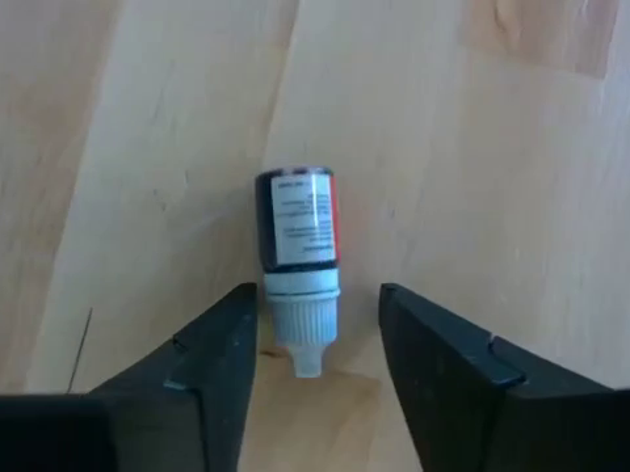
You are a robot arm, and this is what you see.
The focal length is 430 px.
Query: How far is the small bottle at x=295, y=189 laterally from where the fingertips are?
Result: left by 0.9 centimeters
